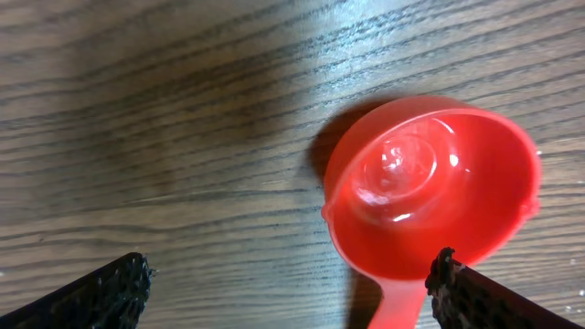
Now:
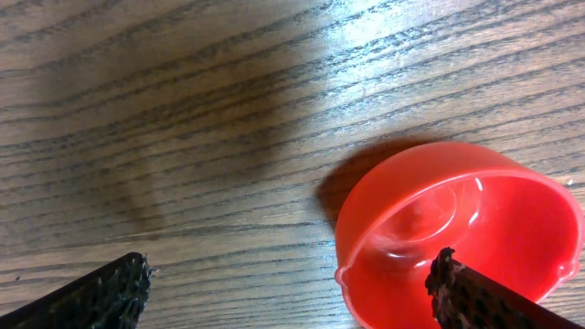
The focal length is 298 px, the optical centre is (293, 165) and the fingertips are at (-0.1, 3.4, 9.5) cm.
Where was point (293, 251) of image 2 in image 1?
[289, 216]
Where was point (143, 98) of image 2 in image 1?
[156, 73]
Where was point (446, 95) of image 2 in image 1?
[424, 72]
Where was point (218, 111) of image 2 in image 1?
[222, 85]
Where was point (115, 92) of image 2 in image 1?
[131, 68]
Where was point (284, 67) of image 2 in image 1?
[280, 45]
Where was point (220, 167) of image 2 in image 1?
[223, 137]
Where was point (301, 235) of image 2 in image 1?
[296, 201]
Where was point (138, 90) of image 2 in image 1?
[151, 67]
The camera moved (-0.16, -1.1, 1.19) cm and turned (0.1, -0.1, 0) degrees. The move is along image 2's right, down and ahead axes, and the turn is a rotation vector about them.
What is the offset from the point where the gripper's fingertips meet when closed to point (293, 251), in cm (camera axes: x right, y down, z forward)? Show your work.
In image 1: (289, 216)
Lens distortion: small
Without the rotation = (289, 216) rotated by (-0.1, 0.1, 0) degrees = (290, 217)
Shift in y = 217 - 251 = -34 px
Pixels from centre = 217 - 165 = 52 px
Depth = (focal length * move down - pixels from centre * move ahead) / shift = (298 * (-1.1) - 52 * 1.19) / (-34) = (-327.8 - 61.88) / (-34) = -389.68 / (-34) = 11.5 cm
Right of the camera = (x - centre x) * depth / focal length = (293 - 293) * 11.5 / 298 = 0.0 cm
Down from the camera = (y - centre y) * depth / focal length = (251 - 165) * 11.5 / 298 = 3.3 cm
Offset = (right, down, depth) - fingertips = (0.0, 3.3, 11.5) - (-0.1, 3.4, 9.5) = (0.1, -0.1, 2.0) cm
If I closed now, would that point be between the fingertips? no
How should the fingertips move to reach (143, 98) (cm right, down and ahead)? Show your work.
In image 1: (156, 73)
Lens distortion: small
Without the rotation = (156, 73) rotated by (-0.1, 0.1, 0) degrees = (157, 74)
Shift in y = 74 - 98 = -24 px
Pixels from centre = 74 - 165 = -91 px
Depth = (focal length * move down - pixels from centre * move ahead) / shift = (298 * (-1.1) - (-91) * 1.19) / (-24) = (-327.8 - (-108.29)) / (-24) = -219.51 / (-24) = 9.1 cm
Right of the camera = (x - centre x) * depth / focal length = (143 - 293) * 9.1 / 298 = -4.6 cm
Down from the camera = (y - centre y) * depth / focal length = (98 - 165) * 9.1 / 298 = -2.0 cm
Offset = (right, down, depth) - fingertips = (-4.6, -2.0, 9.1) - (-0.1, 3.4, 9.5) = (-4.5, -5.4, -0.4) cm
If I closed now, would that point be between the fingertips? no
